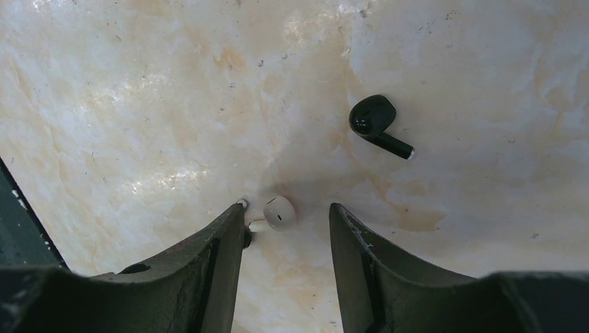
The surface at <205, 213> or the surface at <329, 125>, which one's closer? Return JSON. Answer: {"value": "surface at <329, 125>"}
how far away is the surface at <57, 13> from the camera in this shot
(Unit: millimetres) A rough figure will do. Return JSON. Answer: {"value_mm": 157}
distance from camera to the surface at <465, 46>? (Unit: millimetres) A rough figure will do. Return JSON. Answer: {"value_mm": 108}
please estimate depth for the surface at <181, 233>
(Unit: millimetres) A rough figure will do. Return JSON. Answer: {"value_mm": 192}
